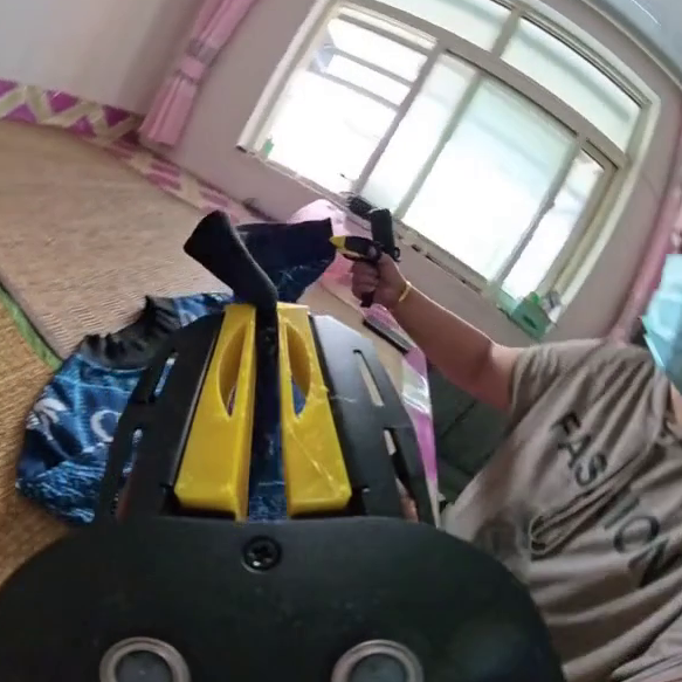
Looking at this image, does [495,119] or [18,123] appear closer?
[18,123]

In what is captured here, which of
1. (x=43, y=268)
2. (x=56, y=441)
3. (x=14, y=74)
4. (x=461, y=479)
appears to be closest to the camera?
(x=56, y=441)

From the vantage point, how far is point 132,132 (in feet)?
5.828

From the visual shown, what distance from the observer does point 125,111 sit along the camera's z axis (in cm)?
160.7

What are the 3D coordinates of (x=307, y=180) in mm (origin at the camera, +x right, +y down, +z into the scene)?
(-195, -1051, 2002)

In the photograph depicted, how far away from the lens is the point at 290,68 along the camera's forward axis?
1758 mm

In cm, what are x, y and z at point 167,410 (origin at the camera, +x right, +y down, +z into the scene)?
(-4.3, 1.8, 7.5)

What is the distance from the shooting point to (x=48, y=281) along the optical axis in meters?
0.448

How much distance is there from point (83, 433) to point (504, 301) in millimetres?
2328

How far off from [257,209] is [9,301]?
1.839m

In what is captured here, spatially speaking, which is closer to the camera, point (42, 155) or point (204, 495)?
point (204, 495)

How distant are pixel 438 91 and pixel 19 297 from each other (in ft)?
7.960

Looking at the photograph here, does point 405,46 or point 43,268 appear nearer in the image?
point 43,268

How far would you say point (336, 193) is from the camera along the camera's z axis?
6.634ft

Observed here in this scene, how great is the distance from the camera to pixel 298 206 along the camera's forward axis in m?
1.998

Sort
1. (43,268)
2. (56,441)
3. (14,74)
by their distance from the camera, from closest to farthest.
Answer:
(56,441)
(43,268)
(14,74)

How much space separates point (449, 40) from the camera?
1.584 metres

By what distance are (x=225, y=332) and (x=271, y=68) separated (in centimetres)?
240.9

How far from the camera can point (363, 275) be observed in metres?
0.591

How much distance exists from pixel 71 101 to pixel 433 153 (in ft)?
7.755

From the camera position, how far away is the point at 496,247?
2092 millimetres

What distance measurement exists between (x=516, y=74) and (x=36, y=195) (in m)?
2.677

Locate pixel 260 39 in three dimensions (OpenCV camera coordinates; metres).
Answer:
(-0.442, -2.033, 1.589)
